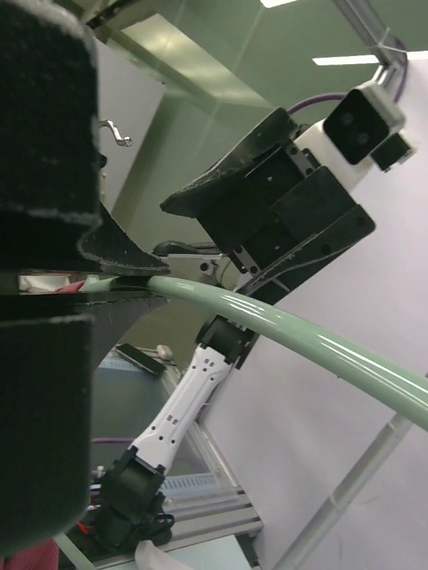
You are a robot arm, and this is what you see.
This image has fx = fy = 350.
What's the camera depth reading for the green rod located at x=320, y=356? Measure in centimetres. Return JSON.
{"answer_cm": 7.7}
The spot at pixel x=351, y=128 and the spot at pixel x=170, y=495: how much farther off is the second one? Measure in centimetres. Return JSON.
{"answer_cm": 38.1}
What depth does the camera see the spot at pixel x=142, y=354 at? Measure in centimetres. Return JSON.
{"answer_cm": 102.6}
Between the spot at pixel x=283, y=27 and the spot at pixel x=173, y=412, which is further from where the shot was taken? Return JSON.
{"answer": "spot at pixel x=283, y=27"}
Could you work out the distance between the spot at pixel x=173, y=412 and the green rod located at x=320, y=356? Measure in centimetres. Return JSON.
{"answer_cm": 48.2}
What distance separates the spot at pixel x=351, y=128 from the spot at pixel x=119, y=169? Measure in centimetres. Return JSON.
{"answer_cm": 190.8}
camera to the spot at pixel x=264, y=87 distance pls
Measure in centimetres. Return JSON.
{"answer_cm": 136.5}
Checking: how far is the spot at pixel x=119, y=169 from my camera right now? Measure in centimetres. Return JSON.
{"answer_cm": 197.3}
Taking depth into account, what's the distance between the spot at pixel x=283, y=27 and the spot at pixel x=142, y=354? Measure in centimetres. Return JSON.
{"answer_cm": 134.5}
